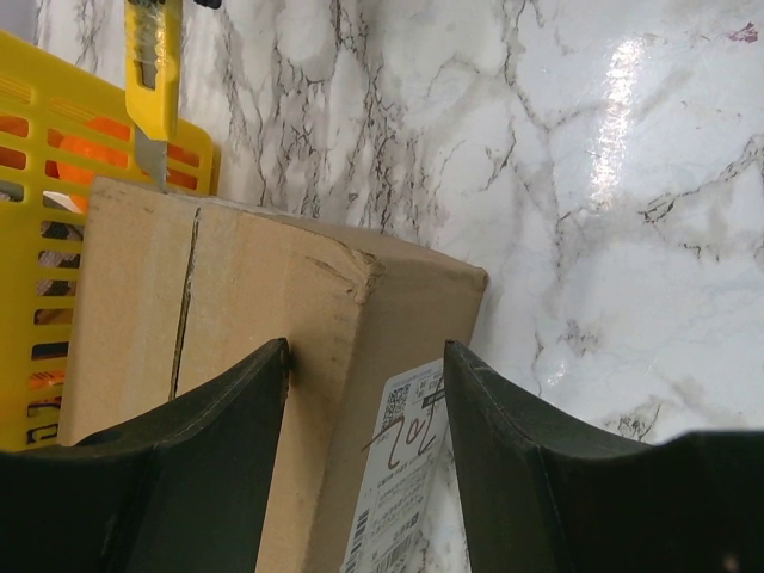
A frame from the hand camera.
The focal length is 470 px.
Which way should the camera pan to bring the yellow utility knife @ x=152, y=20 to the middle of the frame: left or right?
Answer: Left
Where, right or left, would the yellow utility knife @ x=152, y=20 be in a top-bottom flipped copy of the picture?
Answer: Left
With columns numbered from the right edge, is the column shift that would bring the box @ x=192, y=281 to the centre positive or negative?
Answer: Negative
